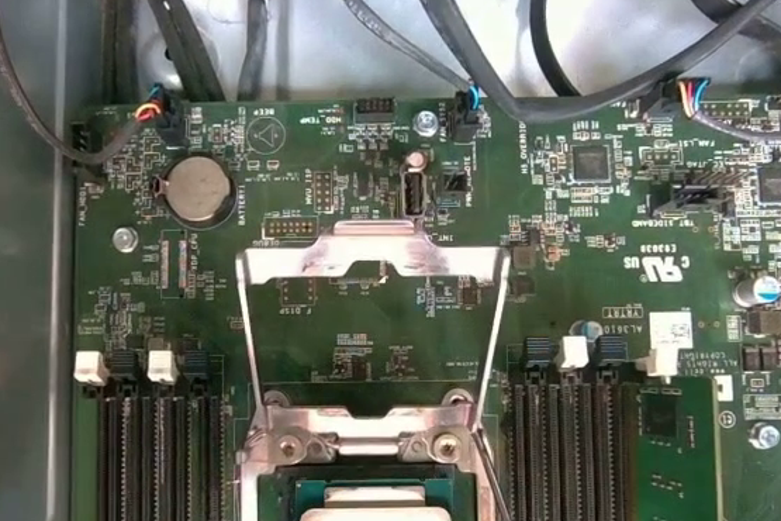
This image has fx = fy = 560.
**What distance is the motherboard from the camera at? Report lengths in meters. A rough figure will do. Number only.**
0.16

